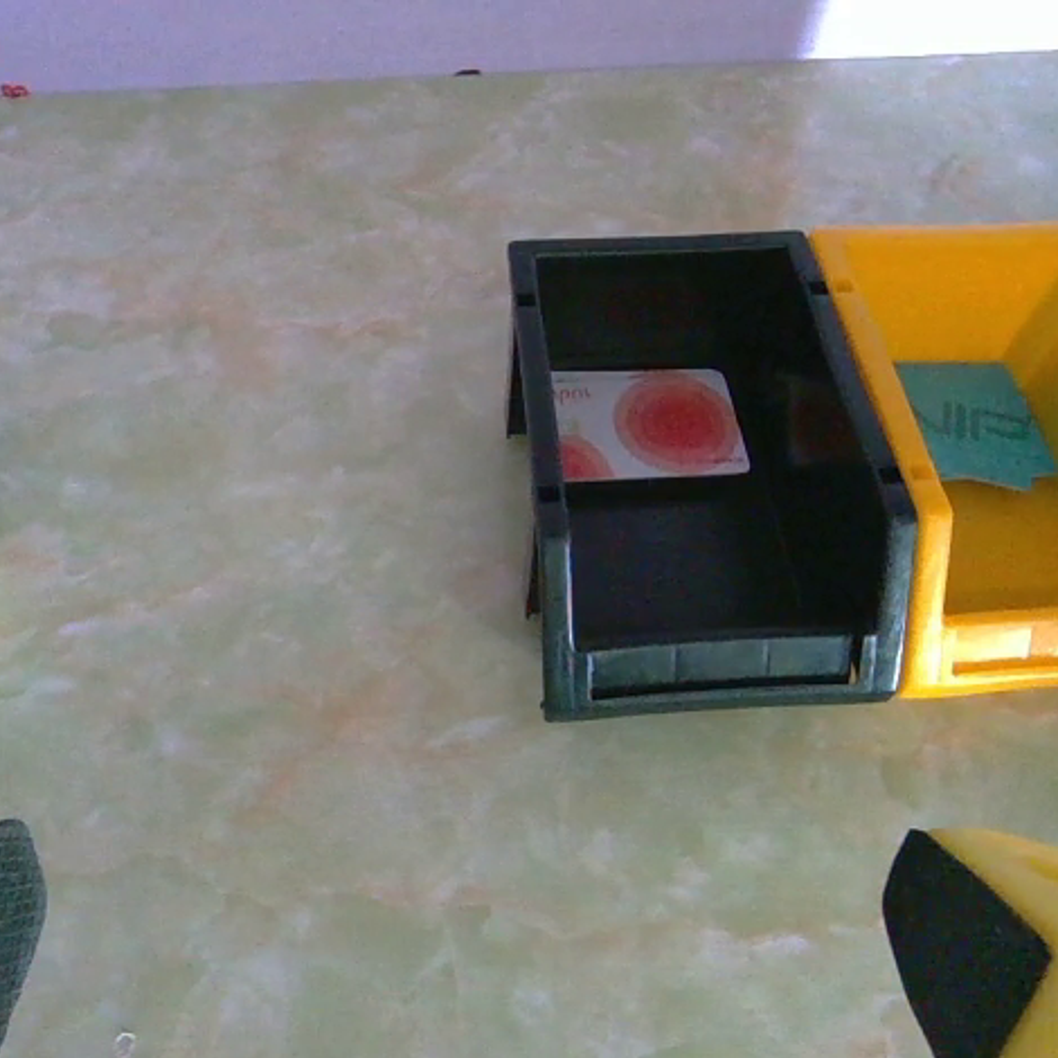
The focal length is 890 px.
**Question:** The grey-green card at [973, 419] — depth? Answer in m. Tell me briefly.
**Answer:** The grey-green card at [973, 419] lies at roughly 0.381 m from the camera.

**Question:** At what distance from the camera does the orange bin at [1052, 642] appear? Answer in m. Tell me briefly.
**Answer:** Measured from the camera, the orange bin at [1052, 642] is 0.295 m away.

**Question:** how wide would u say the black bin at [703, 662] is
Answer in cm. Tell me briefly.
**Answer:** The breadth of the black bin at [703, 662] is about 11.9 cm.

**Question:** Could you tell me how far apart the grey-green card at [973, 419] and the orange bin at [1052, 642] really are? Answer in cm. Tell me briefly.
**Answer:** From the grey-green card at [973, 419] to the orange bin at [1052, 642] it is 12.4 cm.

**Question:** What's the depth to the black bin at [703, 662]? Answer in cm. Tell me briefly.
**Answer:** The black bin at [703, 662] appears at a camera distance of 29.3 cm.

